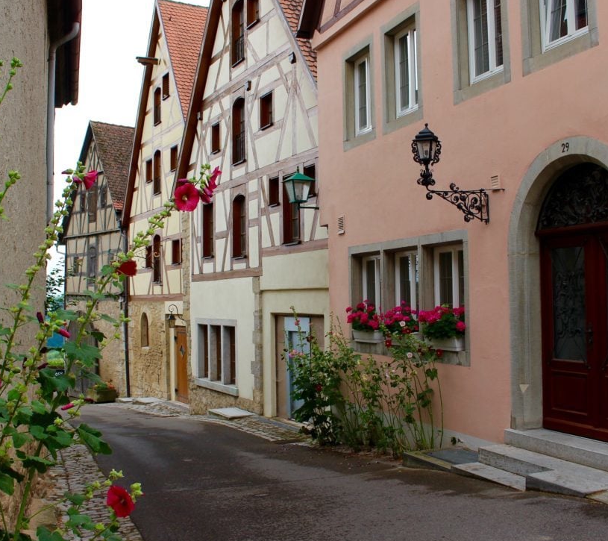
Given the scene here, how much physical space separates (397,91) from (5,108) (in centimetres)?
671

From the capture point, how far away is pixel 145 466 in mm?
9088

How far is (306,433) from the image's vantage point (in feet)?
35.6

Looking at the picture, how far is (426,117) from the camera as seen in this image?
915cm

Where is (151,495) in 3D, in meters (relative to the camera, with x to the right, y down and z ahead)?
(-1.41, 2.07, 7.15)

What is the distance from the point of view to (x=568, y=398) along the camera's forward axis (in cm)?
725

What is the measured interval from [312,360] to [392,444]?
193 centimetres

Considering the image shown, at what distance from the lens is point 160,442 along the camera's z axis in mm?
11425

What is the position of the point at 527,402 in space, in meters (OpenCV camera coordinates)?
(2.13, 1.26, 7.53)

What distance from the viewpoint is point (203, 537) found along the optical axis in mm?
5533

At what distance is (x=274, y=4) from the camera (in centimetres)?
1476

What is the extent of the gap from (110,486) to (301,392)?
8.19 metres

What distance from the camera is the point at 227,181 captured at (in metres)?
17.0

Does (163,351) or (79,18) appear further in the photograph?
(163,351)

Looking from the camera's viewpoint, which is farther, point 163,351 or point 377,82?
point 163,351

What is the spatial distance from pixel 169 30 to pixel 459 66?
15.2 meters

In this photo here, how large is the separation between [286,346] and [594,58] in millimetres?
8820

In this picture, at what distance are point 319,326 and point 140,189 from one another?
11883 millimetres

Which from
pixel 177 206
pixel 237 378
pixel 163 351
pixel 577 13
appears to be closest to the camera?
pixel 177 206

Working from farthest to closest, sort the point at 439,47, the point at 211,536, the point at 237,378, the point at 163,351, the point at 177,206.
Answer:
the point at 163,351 → the point at 237,378 → the point at 439,47 → the point at 211,536 → the point at 177,206

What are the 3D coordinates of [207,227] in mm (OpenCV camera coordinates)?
(-2306, -1036, 18596)

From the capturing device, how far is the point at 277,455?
981cm

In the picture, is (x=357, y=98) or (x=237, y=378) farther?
(x=237, y=378)
